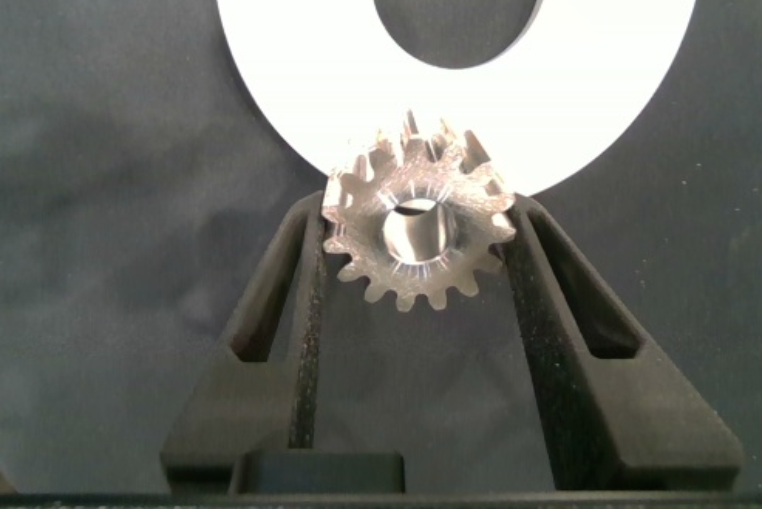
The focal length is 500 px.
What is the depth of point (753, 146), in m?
0.164
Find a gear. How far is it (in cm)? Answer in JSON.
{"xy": [432, 243], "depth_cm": 11.0}
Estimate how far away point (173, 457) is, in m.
0.064
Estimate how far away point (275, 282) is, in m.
0.091
